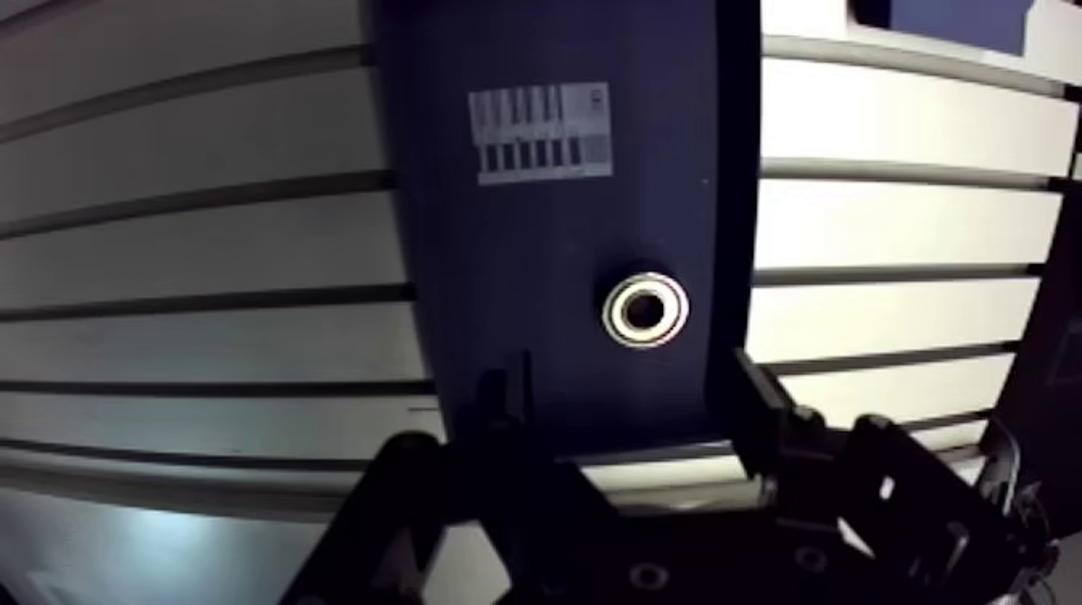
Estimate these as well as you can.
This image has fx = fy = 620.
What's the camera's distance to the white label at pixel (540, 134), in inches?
approximately 8.6 inches

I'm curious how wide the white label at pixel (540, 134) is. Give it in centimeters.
approximately 3.6 centimeters

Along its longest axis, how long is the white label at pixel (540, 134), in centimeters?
approximately 5.1 centimeters

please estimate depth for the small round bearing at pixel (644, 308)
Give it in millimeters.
approximately 252 millimeters

